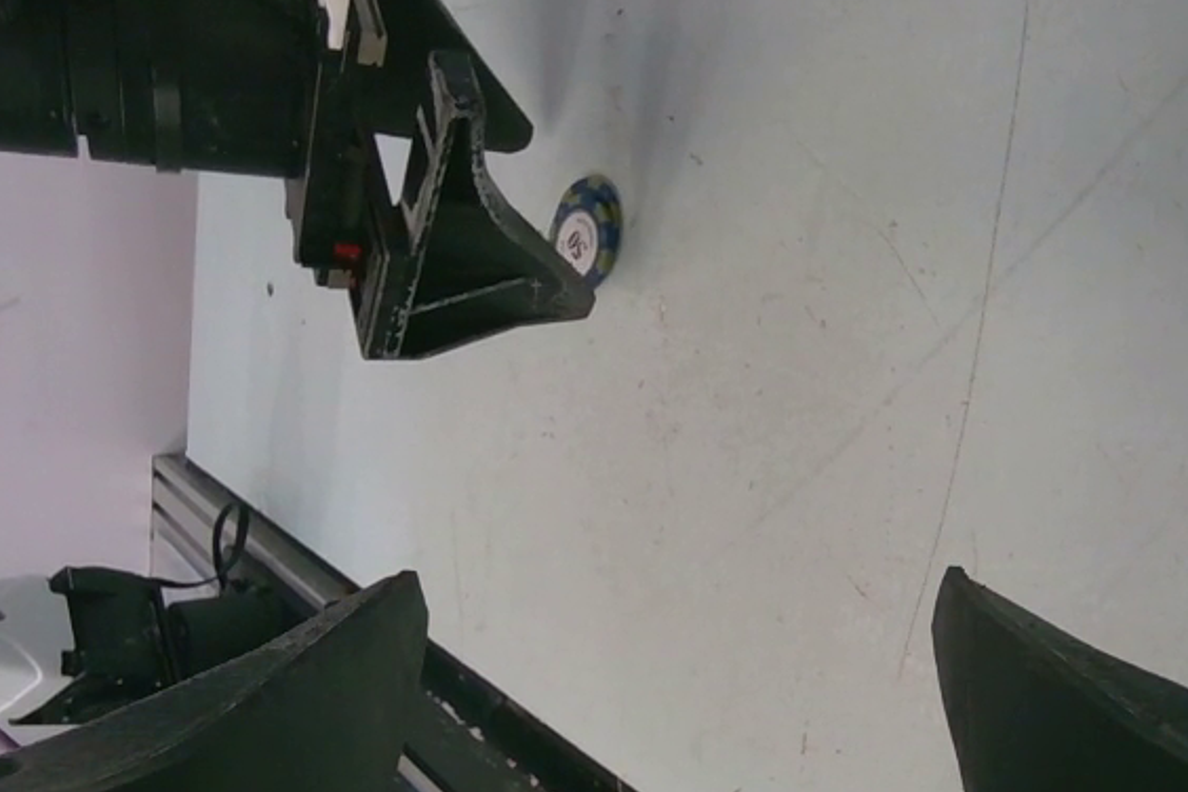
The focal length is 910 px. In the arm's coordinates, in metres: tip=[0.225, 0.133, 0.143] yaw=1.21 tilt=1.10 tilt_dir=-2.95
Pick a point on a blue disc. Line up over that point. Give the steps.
Blue disc: pixel (588, 215)
Where the gripper would land: (1040, 542)
Error right in the image: about -0.179 m
Error up in the image: about 0.118 m
Image right, in the arm's axes = (cos(yaw), sin(yaw)) = (cos(1.21), sin(1.21)) = (0.353, 0.936)
Image up, in the arm's axes = (-sin(yaw), cos(yaw)) = (-0.936, 0.353)
Move = error right * image right + error up * image up = -0.179 * (0.353, 0.936) + 0.118 * (-0.936, 0.353) = (-0.174, -0.126) m
Target = tip + move = (0.225, 0.133) + (-0.174, -0.126) = (0.051, 0.007) m
Distance to move = sqrt((-0.174)^2 + (-0.126)^2) = 0.215 m
Lined up already (within 0.02 m)? 0.215 >= 0.02, so no
